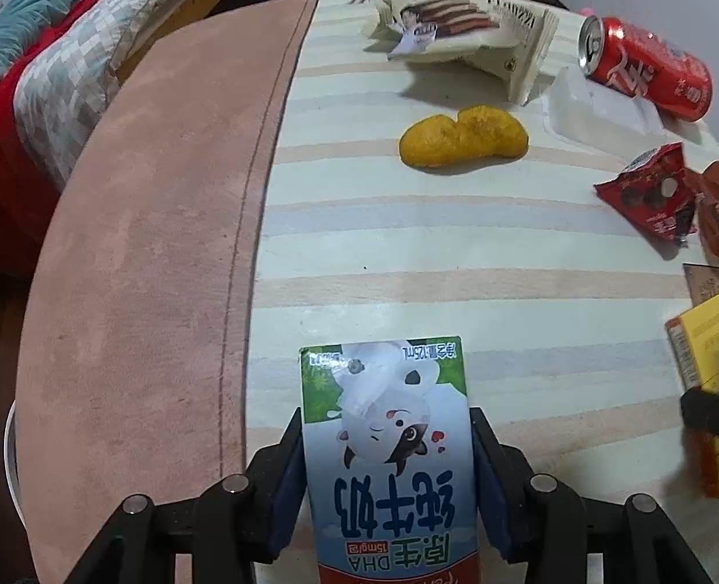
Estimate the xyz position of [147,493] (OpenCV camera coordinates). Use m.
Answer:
(-0.103, 0.091, 0.125)

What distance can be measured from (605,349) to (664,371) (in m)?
0.040

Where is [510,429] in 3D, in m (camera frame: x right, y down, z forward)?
(0.059, 0.054, 0.122)

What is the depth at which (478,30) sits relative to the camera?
148 mm

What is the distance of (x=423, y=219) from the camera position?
0.161 m

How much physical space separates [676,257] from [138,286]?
0.302 m

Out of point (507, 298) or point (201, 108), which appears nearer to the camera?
point (507, 298)

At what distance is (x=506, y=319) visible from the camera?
0.140 metres

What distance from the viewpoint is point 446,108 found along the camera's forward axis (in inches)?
7.46

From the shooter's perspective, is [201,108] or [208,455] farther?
[201,108]

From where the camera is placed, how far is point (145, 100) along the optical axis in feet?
0.765

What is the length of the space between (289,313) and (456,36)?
0.564 feet

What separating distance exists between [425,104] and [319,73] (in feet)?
0.267

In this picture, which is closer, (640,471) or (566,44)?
(640,471)

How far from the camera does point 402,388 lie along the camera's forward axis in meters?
0.094

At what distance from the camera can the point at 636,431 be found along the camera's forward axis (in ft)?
0.375

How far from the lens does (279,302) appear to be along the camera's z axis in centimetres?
15.2
